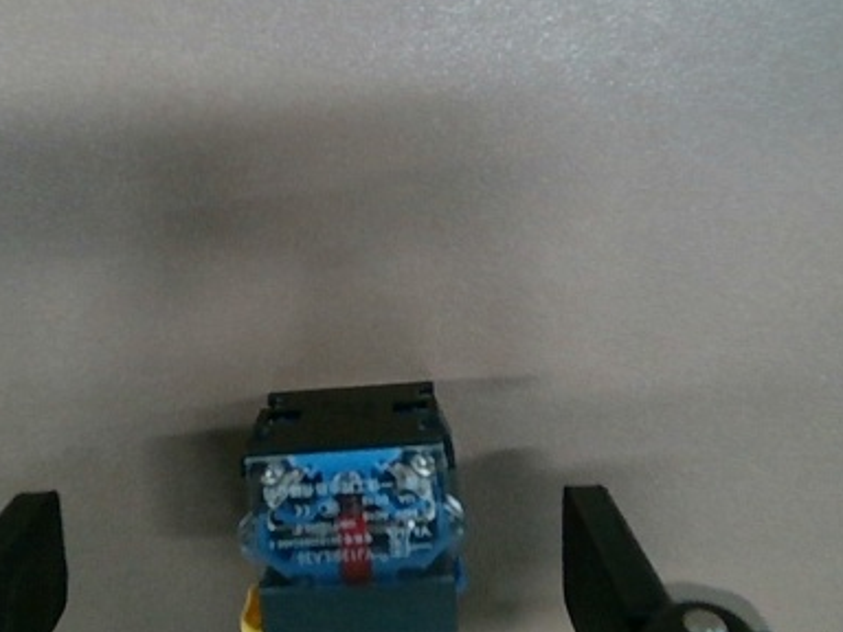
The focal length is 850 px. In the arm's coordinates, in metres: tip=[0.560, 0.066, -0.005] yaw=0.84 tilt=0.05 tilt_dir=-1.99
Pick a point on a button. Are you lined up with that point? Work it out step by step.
Button: pixel (347, 527)
Where the gripper would land: (313, 503)
Gap right in the image: about 0.008 m
Gap up in the image: about 0.013 m, ignoring height (the point only appears below the landing spot because of the viewpoint)
Image right, in the arm's axes = (cos(yaw), sin(yaw)) = (cos(0.84), sin(0.84)) = (0.667, 0.745)
Image up, in the arm's axes = (-sin(yaw), cos(yaw)) = (-0.745, 0.667)
Move = gap right * image right + gap up * image up = 0.008 * (0.667, 0.745) + 0.013 * (-0.745, 0.667) = (-0.004, 0.015) m
Goal = tip + move = (0.560, 0.066) + (-0.004, 0.015) = (0.556, 0.081) m
Distance to move = sqrt((-0.004)^2 + 0.015^2) = 0.016 m
Lined up (within 0.02 m)? 0.016 < 0.02, so yes
